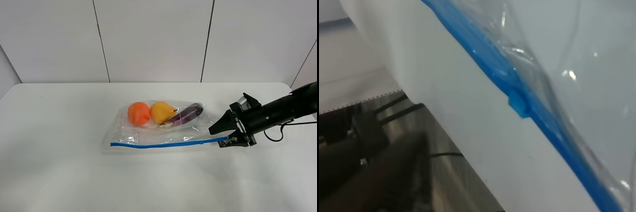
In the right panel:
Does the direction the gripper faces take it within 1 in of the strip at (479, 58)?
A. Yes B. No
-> B.
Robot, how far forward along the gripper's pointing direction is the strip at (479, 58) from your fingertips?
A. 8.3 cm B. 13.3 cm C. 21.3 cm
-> C.
